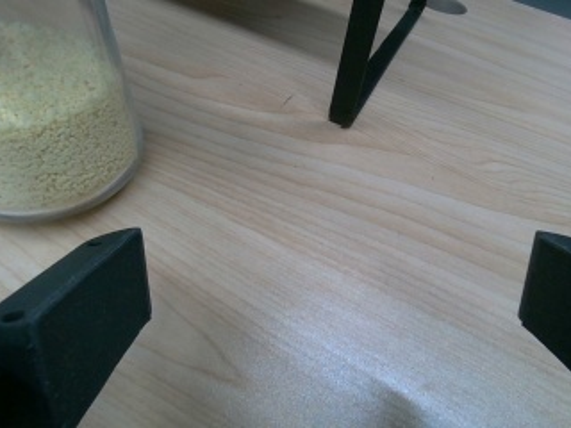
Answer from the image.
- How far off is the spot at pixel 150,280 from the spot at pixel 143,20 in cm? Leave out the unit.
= 13.9
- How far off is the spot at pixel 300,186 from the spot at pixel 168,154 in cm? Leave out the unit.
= 4.3
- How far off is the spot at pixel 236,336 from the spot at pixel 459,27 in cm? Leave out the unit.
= 23.1
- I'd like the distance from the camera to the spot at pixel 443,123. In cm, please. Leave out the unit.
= 15.8
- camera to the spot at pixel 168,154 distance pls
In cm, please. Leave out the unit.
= 12.3
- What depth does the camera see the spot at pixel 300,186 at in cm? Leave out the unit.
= 12.2
